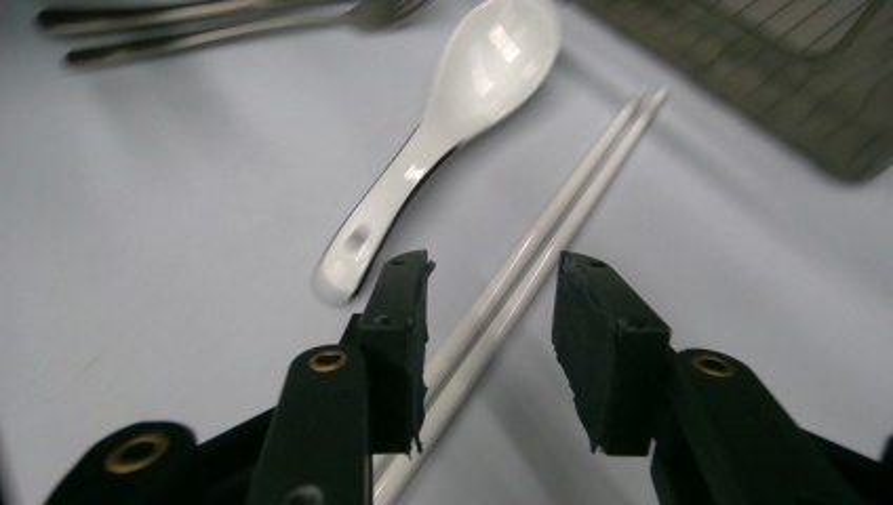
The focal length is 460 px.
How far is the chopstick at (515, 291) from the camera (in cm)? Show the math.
True size ~ 1.3 cm
Edges: (496, 278), (529, 301)
Size in pixels = sqrt((529 - 496)**2 + (301 - 278)**2) = 40 px
Depth = focal length * true size / size in pixels = 460 * 1.3 / 40 = 14.9 cm
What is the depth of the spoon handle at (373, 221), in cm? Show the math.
True size ~ 7.0 cm
Edges: (321, 298), (435, 132)
Size in pixels = sqrt((435 - 321)**2 + (298 - 132)**2) = 201 px
Depth = focal length * true size / size in pixels = 460 * 7.0 / 201 = 16.0 cm
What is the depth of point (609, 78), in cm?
18.4
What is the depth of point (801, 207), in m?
0.153
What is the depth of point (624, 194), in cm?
16.0
